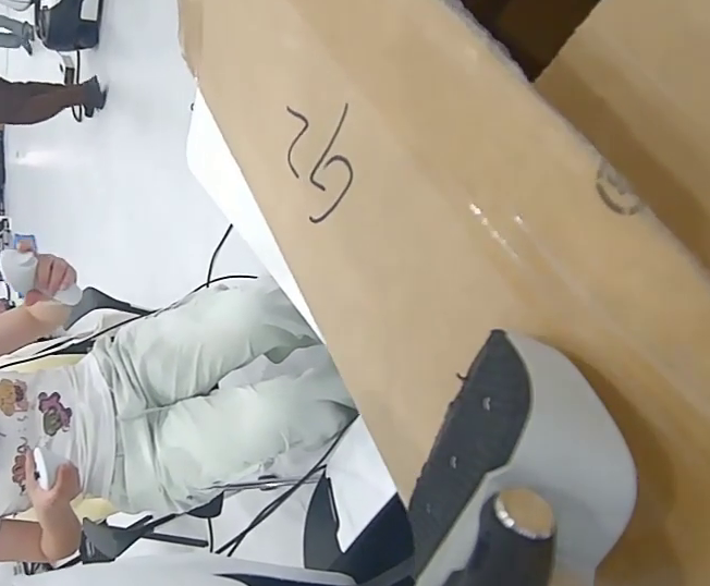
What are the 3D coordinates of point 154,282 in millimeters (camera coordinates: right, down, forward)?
(-947, -56, 2307)

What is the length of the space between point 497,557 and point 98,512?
1.072 metres

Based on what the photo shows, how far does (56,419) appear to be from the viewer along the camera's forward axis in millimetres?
857

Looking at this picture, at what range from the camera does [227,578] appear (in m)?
0.410

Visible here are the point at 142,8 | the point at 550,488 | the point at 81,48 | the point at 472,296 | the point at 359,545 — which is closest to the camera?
the point at 550,488

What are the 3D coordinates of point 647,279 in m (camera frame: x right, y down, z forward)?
(0.047, -0.002, 0.098)

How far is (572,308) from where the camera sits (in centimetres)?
10.7

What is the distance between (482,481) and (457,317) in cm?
4.6

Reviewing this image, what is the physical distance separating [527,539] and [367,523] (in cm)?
77.3

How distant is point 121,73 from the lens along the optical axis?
103.09 inches

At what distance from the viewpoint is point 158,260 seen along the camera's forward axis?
7.444ft

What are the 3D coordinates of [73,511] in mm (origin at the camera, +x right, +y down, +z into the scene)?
(-509, 399, 824)

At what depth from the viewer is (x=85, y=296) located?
105.3 cm

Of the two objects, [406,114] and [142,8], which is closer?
[406,114]

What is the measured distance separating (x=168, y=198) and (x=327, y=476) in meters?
1.675

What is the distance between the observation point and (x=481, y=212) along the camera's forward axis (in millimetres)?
116

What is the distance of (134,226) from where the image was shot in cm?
250.7

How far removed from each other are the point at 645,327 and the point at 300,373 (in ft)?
2.575

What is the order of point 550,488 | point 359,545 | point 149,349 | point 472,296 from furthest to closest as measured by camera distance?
point 149,349
point 359,545
point 472,296
point 550,488

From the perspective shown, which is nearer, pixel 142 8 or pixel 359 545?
pixel 359 545

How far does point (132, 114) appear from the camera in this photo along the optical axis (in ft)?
8.253

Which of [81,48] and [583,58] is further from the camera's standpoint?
[81,48]

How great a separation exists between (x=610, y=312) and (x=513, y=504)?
41 mm
